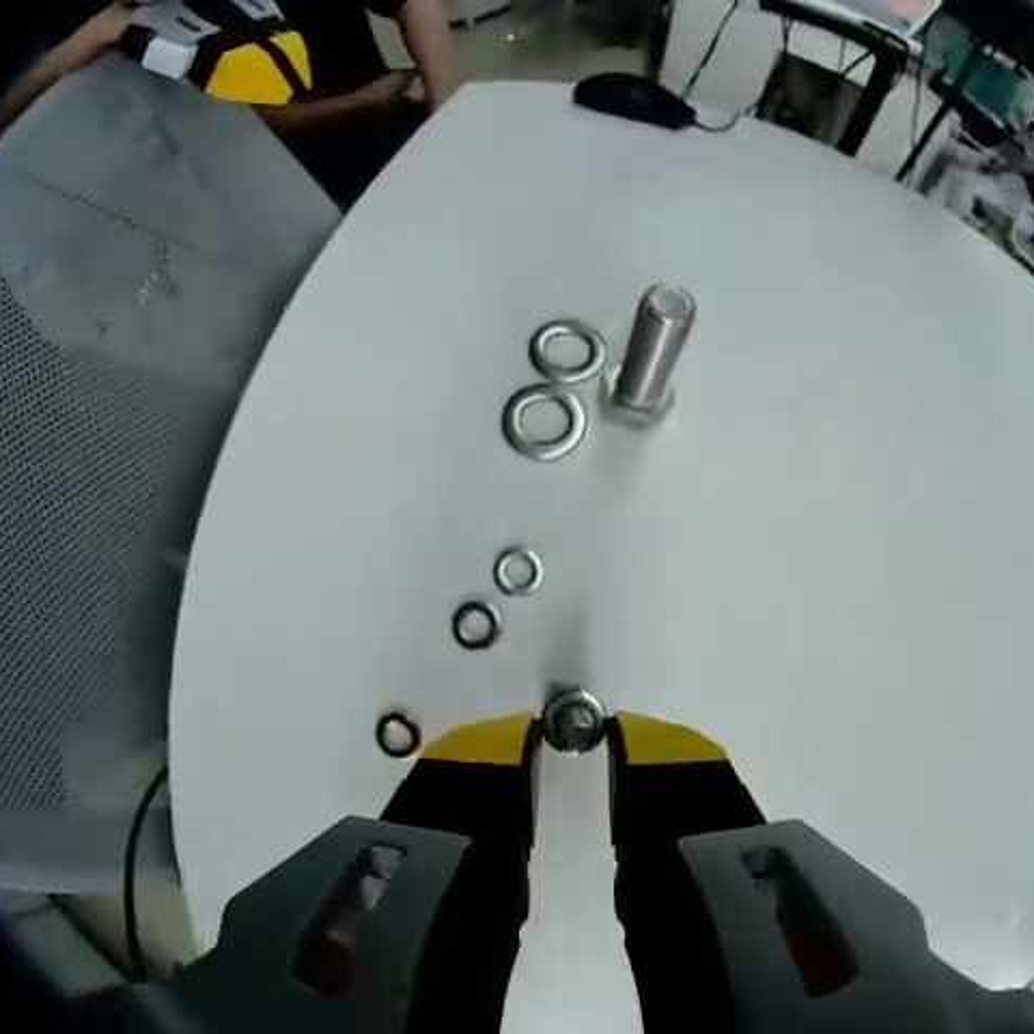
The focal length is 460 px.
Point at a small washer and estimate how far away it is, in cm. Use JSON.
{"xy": [563, 328], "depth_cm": 20.8}
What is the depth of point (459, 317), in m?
0.210
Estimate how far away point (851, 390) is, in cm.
20.7
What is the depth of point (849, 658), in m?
0.168
